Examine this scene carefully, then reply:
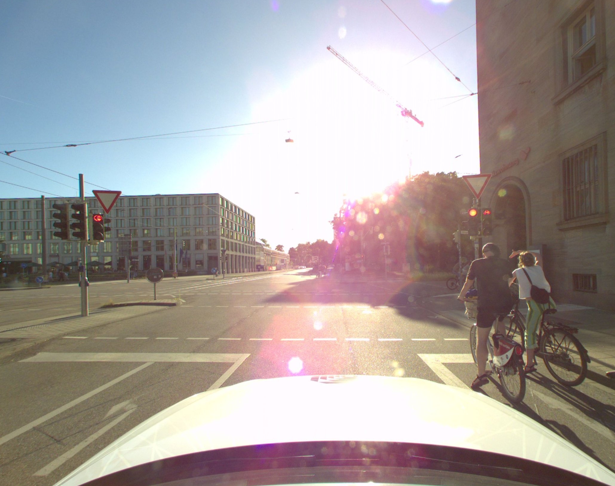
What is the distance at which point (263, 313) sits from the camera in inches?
379

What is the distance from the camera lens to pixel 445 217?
4102 centimetres

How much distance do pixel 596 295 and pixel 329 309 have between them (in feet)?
26.2

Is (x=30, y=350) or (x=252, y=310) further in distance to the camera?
(x=252, y=310)

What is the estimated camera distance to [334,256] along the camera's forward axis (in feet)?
239

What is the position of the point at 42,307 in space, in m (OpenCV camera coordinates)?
(-11.36, 2.79, 13.30)

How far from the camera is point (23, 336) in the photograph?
693cm

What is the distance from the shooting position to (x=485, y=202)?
44.8 ft

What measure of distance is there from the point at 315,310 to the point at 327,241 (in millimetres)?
66048

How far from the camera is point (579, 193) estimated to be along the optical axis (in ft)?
27.1

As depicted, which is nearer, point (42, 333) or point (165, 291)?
point (42, 333)

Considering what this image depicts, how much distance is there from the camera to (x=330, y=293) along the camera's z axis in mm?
16429

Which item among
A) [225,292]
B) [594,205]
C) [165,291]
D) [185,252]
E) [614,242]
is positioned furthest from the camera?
[185,252]

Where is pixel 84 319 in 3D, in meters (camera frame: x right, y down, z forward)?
(-6.50, 2.25, 8.90)

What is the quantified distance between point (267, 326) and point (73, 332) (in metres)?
4.57

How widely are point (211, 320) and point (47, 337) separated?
3482mm

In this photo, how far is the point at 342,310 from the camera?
10078 mm

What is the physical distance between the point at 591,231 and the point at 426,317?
208 inches

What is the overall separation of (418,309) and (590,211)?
576cm

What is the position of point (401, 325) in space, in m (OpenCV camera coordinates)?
(2.52, 2.15, 7.36)

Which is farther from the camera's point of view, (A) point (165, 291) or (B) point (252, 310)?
(A) point (165, 291)

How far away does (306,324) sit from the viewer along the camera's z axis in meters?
7.74

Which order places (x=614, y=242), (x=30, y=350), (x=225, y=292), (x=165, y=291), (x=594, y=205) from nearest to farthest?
(x=30, y=350)
(x=614, y=242)
(x=594, y=205)
(x=225, y=292)
(x=165, y=291)
